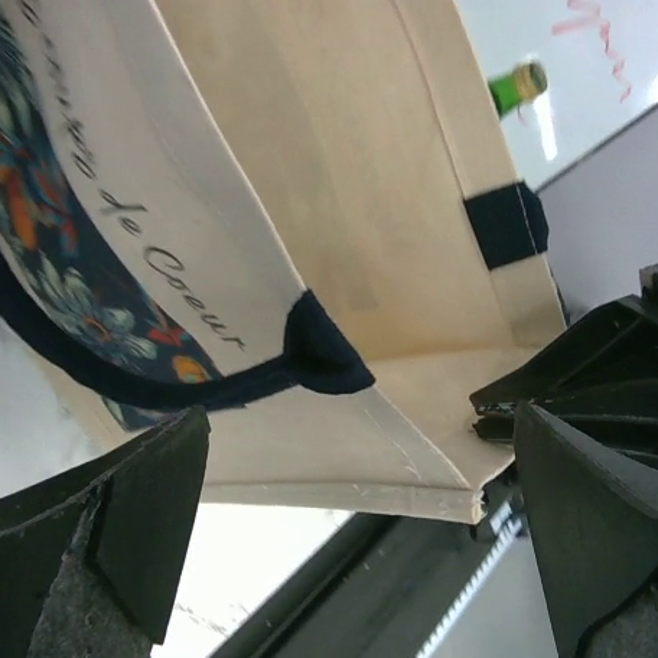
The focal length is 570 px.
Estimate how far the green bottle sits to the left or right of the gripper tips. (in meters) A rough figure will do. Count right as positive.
0.12

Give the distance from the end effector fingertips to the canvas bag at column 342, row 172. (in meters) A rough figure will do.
0.20

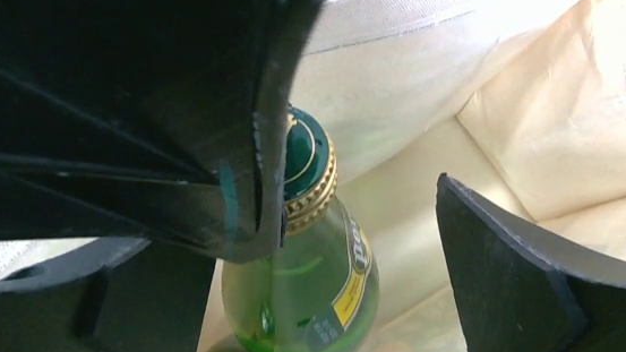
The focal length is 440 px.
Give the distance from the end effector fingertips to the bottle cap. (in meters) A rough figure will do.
0.05

